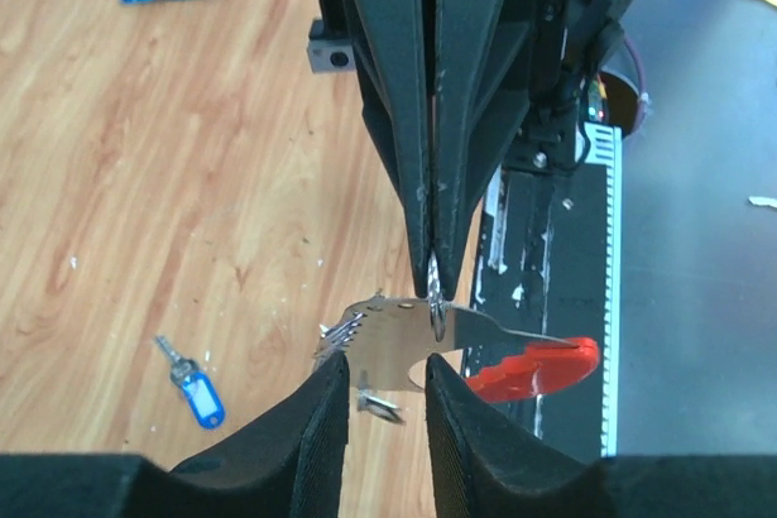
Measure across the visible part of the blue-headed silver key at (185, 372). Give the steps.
True span ~ 9.0 cm
Endpoints: (162, 336), (219, 424)
Span in the image = sqrt((219 - 162)**2 + (424 - 336)**2) = 105 px
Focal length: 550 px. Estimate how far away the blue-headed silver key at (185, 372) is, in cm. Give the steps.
Depth = focal length * true span / span in the image = 550 * 9.0 / 105 = 47.1 cm
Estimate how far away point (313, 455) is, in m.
0.083
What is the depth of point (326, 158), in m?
0.531
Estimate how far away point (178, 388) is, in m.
0.446
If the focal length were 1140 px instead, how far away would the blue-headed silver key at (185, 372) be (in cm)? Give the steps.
Depth = focal length * true span / span in the image = 1140 * 9.0 / 105 = 97.7 cm
